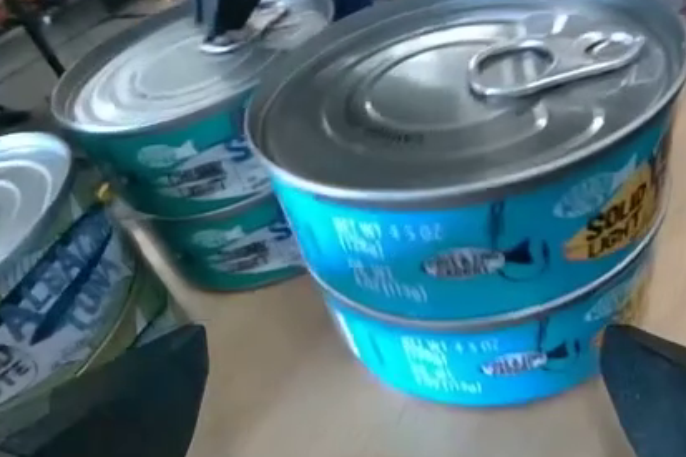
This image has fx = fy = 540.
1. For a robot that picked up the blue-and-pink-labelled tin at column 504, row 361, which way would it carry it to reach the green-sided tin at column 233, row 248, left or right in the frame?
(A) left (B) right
A
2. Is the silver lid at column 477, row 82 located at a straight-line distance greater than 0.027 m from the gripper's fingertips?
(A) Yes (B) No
A
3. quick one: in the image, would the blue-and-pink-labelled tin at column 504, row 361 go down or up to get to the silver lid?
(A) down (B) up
B
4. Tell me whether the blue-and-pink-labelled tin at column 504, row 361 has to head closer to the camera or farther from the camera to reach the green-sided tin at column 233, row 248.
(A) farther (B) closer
A
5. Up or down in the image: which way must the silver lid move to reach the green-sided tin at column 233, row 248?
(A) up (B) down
B
